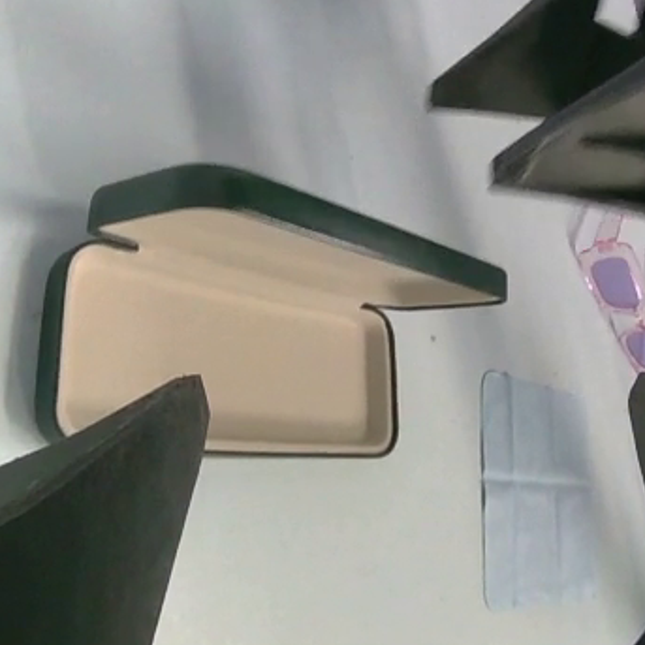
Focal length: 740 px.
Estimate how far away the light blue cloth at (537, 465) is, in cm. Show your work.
Real size: about 13.4 cm
Endpoints: (536, 385), (541, 603)
Size in the image = sqrt((541 - 536)^2 + (603 - 385)^2) = 218 px
Distance from the camera = focal length * real size / size in the image = 740 * 13.4 / 218 = 45.5 cm
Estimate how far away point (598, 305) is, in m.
0.600
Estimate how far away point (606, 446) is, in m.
0.563
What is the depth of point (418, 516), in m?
0.365
